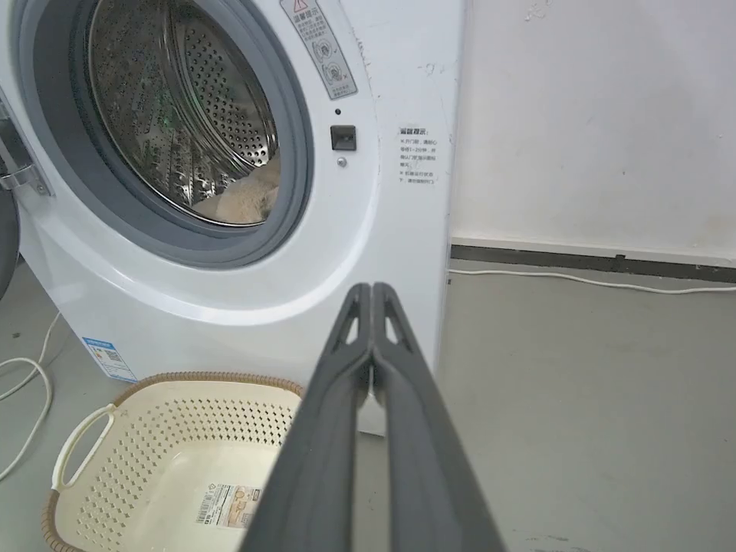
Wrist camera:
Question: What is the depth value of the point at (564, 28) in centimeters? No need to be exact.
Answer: 65

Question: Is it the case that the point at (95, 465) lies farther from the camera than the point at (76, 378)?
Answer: No

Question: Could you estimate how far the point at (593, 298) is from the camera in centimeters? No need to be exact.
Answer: 84

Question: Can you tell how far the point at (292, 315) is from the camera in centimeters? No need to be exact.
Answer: 46

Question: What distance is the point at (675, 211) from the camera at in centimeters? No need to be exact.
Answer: 78

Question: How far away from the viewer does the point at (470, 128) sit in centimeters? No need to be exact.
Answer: 78

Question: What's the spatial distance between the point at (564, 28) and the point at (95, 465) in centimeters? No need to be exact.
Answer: 99

